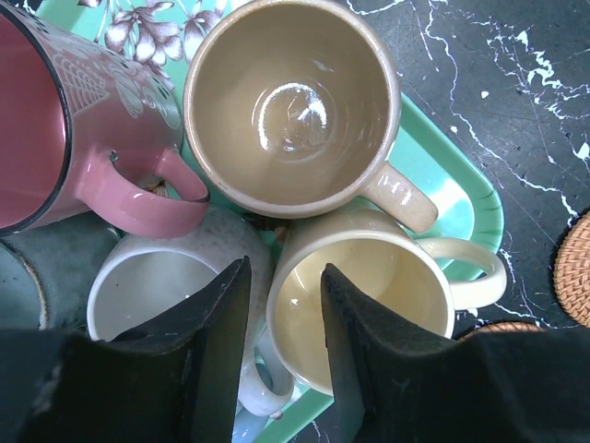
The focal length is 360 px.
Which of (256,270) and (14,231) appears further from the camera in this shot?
(256,270)

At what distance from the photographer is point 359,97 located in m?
0.17

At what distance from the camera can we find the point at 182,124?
0.23 metres

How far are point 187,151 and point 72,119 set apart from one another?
0.12 metres

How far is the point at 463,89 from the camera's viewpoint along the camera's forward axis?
0.731 ft

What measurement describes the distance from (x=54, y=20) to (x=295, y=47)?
0.514 ft

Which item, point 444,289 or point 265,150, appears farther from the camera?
point 265,150

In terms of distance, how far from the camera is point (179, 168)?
198mm

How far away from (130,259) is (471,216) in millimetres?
209

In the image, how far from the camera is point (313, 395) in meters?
0.27

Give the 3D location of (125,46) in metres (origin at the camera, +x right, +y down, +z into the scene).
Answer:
(-0.102, -0.112, 0.226)

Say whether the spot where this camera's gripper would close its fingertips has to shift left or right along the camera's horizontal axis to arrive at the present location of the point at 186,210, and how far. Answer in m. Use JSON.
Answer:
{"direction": "left", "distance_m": 0.039}

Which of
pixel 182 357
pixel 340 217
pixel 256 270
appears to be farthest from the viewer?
pixel 256 270

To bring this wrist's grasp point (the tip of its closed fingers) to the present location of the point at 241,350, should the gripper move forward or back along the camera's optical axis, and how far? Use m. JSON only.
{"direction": "back", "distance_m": 0.024}

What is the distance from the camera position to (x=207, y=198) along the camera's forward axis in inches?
6.40

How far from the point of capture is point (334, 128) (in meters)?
0.21

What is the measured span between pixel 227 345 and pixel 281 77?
0.16m

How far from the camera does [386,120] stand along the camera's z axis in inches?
5.64

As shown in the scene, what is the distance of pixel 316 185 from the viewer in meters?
0.17

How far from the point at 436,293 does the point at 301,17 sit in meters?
0.13

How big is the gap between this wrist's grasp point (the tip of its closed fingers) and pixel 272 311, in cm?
1.9

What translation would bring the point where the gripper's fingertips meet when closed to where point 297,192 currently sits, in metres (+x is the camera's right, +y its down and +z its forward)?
(0.006, -0.033, 0.017)

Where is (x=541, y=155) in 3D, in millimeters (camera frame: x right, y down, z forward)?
(162, -44, 229)

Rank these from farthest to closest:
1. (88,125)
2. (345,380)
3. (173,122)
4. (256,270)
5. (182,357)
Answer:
(173,122)
(256,270)
(88,125)
(345,380)
(182,357)

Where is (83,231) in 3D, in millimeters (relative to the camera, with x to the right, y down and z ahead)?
(-114, 4, 201)

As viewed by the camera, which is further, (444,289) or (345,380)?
(444,289)

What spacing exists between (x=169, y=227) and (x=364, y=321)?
0.09m
